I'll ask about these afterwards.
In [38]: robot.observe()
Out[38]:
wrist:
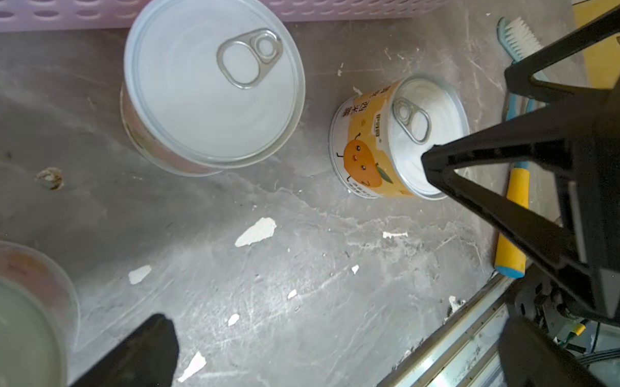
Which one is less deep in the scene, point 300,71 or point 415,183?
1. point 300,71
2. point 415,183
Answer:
1
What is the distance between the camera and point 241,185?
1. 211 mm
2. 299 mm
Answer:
1
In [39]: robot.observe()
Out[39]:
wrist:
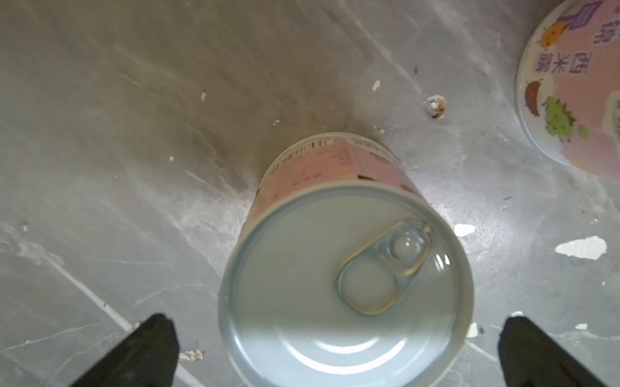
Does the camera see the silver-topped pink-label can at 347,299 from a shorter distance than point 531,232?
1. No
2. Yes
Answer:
2
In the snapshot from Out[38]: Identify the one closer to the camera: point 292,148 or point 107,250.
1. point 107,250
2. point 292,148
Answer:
1
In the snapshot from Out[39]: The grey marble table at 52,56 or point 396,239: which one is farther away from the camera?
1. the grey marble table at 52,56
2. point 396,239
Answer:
1
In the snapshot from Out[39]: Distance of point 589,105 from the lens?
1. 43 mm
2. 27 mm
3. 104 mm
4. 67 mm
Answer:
3
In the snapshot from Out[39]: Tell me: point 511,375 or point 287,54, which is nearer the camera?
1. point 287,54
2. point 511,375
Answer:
2
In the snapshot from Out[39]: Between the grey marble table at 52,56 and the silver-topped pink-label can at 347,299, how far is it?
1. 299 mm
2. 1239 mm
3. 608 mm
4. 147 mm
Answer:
4
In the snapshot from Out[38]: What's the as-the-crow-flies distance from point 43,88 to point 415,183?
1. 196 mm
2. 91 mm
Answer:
1
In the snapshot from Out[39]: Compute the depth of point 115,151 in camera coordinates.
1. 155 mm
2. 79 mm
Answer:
1
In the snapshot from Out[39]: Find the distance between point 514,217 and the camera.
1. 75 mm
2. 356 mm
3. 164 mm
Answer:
3
